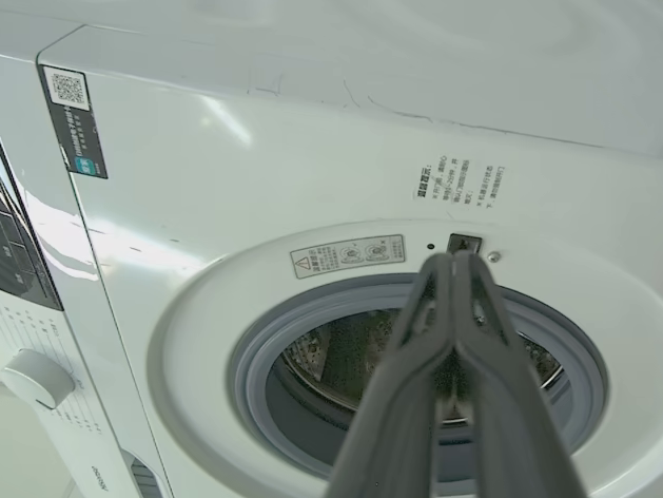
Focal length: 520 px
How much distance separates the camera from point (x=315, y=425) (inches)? 23.4 inches.
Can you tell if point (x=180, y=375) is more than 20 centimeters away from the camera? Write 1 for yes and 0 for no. 1
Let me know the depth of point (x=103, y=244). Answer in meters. 0.380 meters.
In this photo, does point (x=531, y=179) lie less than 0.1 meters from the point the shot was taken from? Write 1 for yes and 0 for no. 0
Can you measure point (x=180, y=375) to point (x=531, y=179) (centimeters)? 34.9 centimeters.
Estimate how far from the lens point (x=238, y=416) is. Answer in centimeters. 52.4 centimeters.
